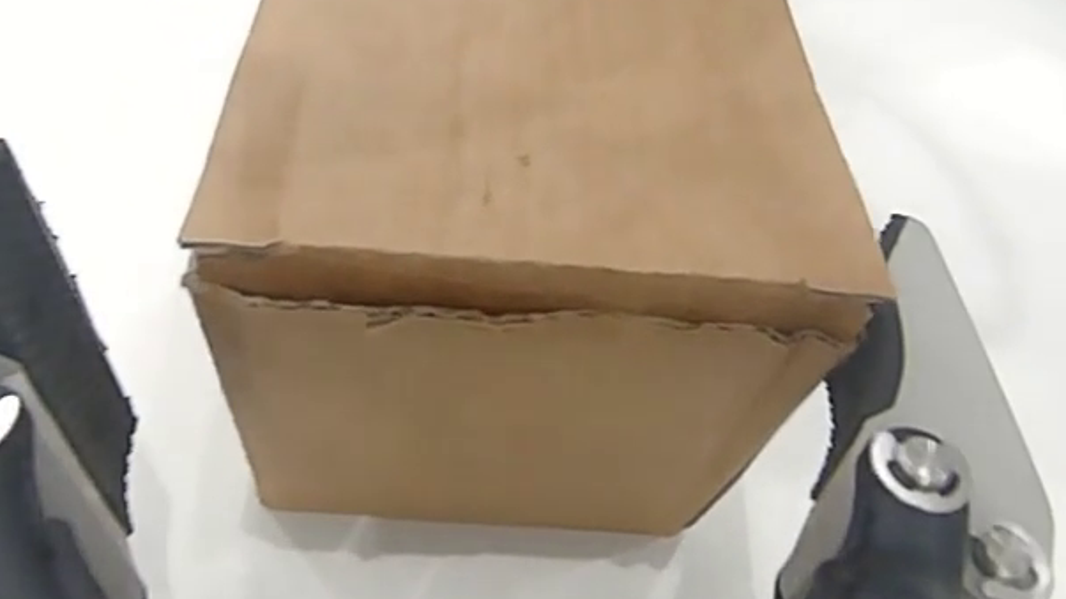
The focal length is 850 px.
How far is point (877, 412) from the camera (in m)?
0.090
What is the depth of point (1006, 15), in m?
0.265
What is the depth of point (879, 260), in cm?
9.8
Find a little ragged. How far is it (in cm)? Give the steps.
Pixel: (522, 202)
Edge pixels: (197, 188), (873, 245)
Span in pixels = sqrt((873 - 197)^2 + (245 - 188)^2) = 678 px
Physical span ≈ 7.9 cm
Depth = focal length * physical span / span in pixels = 850 * 7.9 / 678 = 9.9 cm
